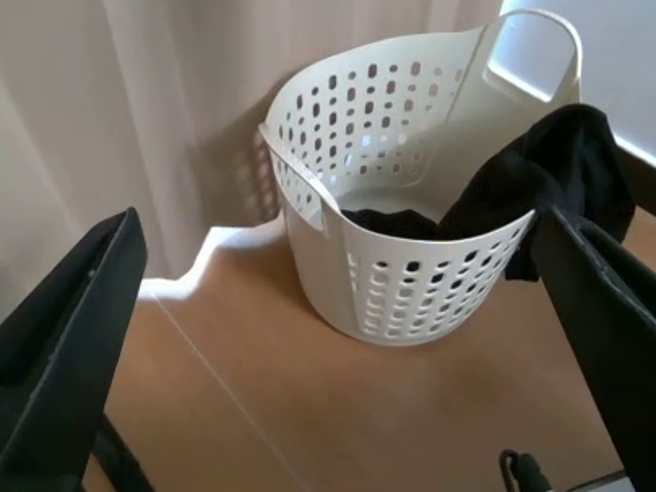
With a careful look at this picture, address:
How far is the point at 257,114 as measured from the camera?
0.755 meters

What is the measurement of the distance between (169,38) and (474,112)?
46.5 centimetres

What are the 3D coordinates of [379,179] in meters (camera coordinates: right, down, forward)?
(0.091, -0.120, 0.964)

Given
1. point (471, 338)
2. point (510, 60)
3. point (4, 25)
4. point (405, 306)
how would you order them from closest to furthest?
point (4, 25) < point (405, 306) < point (471, 338) < point (510, 60)

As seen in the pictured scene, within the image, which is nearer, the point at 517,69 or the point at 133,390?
the point at 133,390

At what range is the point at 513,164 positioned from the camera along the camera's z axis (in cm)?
65.1

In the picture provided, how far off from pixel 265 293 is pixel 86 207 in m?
0.316

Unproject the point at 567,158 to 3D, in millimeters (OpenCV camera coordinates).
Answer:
(276, -102, 625)

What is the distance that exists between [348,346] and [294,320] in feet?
0.317

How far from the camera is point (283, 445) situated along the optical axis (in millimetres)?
735

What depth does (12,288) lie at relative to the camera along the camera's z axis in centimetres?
64.6

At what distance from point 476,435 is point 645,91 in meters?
0.644

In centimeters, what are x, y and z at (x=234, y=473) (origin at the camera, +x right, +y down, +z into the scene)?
(-12.6, 30.6, 70.9)

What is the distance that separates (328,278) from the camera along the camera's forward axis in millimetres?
702

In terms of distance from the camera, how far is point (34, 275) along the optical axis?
67.0 centimetres

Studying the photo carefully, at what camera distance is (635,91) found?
0.934 meters

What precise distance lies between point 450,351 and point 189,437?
0.410 m

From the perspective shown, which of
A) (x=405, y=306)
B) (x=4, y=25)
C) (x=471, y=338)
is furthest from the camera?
(x=471, y=338)

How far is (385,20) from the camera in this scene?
833 mm

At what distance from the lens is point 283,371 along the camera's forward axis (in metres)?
0.803

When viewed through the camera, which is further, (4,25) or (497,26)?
(497,26)

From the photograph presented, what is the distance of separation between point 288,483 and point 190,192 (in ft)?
1.464

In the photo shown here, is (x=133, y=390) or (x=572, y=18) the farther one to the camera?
(x=572, y=18)
